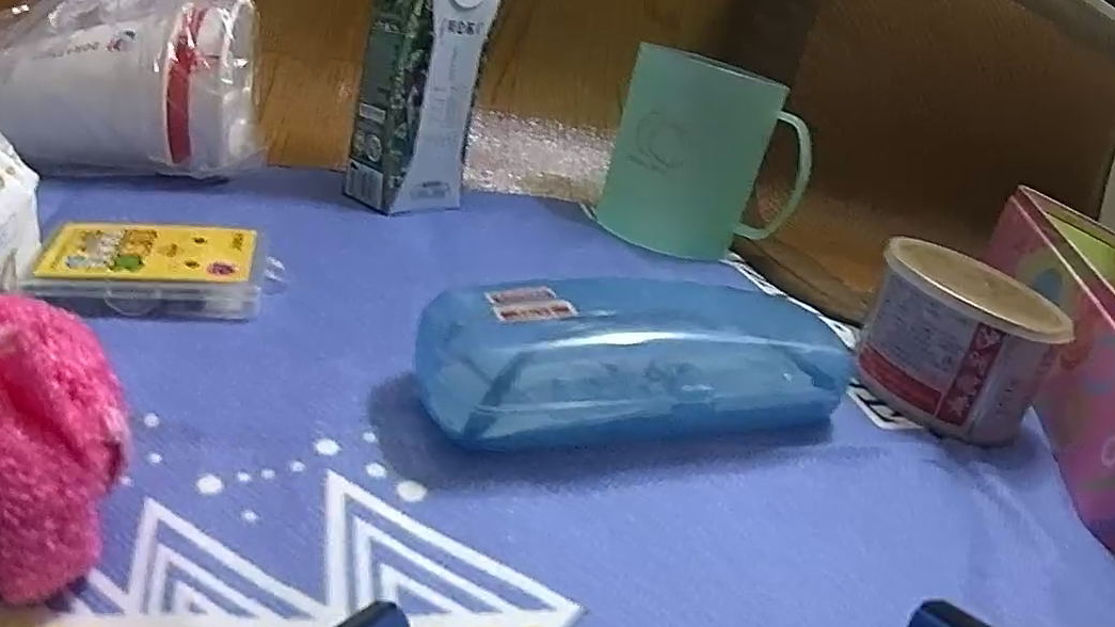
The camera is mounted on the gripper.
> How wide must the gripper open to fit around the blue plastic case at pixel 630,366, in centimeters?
Close to 5.0 cm.
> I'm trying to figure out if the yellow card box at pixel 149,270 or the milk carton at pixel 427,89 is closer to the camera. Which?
the yellow card box
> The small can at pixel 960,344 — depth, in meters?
Estimated at 0.287 m.
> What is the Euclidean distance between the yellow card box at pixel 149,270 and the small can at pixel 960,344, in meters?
Around 0.290 m, point to point.
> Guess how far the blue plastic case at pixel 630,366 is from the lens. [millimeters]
The depth is 222 mm.
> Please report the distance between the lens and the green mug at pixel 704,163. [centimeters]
Around 38.0 cm.
